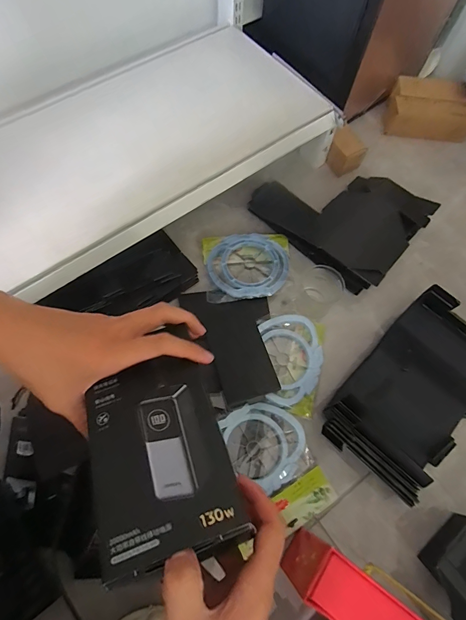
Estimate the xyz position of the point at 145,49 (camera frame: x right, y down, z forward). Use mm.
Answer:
(-198, -590, 796)

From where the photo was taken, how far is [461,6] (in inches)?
34.24

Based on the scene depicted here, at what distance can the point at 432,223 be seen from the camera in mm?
816

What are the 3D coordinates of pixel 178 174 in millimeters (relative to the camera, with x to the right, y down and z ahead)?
(-99, -246, 637)

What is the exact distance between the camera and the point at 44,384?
29.0 cm

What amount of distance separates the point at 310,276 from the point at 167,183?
0.32m

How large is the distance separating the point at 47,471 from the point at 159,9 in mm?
922

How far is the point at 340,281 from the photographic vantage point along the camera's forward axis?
0.65 meters

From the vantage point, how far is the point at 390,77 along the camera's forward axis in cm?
96.0

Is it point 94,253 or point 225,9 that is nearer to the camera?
point 94,253

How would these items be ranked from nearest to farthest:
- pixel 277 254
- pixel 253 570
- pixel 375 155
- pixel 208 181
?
pixel 253 570 < pixel 208 181 < pixel 277 254 < pixel 375 155

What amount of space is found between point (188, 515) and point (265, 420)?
0.39 m

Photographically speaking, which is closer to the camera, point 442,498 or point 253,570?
point 253,570

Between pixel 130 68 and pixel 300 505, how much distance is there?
0.91 meters

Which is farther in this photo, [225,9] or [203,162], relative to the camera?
[225,9]

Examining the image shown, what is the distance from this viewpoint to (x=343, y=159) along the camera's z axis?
2.659 feet

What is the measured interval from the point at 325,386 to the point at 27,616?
1.811 feet

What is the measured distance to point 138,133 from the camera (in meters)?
0.68

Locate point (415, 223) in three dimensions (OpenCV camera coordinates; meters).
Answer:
(0.381, -0.180, 0.735)

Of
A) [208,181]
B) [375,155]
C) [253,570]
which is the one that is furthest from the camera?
[375,155]

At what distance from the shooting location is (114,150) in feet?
2.15

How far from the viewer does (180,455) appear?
0.26 metres

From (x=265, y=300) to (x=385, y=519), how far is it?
440 millimetres
